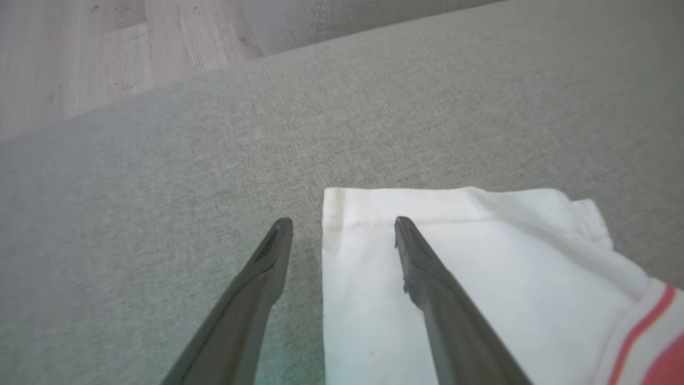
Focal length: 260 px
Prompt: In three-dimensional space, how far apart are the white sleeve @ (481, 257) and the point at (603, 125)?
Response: Roughly 4.8 inches

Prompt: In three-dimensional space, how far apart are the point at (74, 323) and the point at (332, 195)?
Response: Roughly 4.9 inches

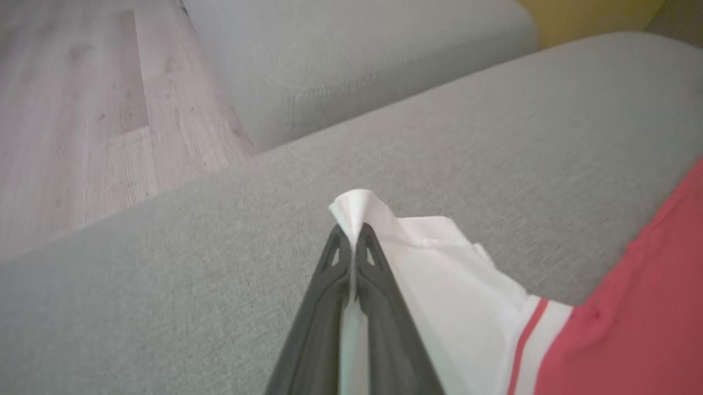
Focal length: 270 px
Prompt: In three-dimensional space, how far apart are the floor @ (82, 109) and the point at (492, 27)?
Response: Roughly 50.5 inches

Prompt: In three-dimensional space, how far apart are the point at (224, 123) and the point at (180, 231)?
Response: Roughly 29.7 inches

